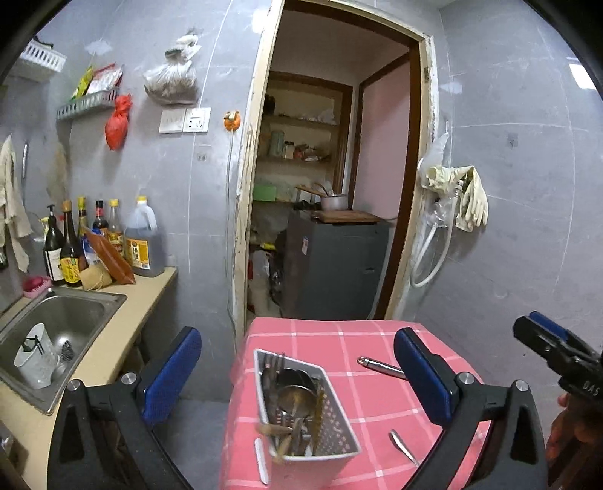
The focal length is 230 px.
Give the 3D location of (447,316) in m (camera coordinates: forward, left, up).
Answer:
(0.830, -0.641, -0.230)

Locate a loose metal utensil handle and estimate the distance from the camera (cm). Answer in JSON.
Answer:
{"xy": [404, 447], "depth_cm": 23.1}

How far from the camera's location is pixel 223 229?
2.431 ft

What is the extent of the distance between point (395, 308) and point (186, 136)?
43.81 inches

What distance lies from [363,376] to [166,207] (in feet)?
2.436

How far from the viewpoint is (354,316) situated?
4.742 ft

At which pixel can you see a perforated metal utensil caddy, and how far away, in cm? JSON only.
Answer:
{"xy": [331, 425], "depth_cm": 19.2}

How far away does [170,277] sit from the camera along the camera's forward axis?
667mm

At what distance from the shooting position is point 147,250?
606 mm

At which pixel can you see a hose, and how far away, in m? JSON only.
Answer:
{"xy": [450, 227], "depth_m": 0.742}

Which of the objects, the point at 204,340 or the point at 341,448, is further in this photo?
the point at 204,340

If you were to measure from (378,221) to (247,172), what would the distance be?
34.63 inches

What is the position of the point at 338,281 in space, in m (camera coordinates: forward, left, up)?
(1.321, -0.232, -0.109)

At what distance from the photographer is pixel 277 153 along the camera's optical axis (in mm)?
1858

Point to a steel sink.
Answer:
(57, 331)

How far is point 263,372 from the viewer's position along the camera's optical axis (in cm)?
20.9

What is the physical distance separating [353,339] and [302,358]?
12.9 centimetres

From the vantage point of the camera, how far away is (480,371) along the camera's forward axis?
1.959ft

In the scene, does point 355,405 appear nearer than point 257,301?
Yes

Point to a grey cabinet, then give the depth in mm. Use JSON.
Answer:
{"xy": [335, 268], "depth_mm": 1286}

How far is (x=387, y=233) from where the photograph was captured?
1.317 meters

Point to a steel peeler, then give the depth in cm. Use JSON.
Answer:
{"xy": [381, 367], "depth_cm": 39.9}

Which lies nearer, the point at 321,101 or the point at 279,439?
the point at 279,439
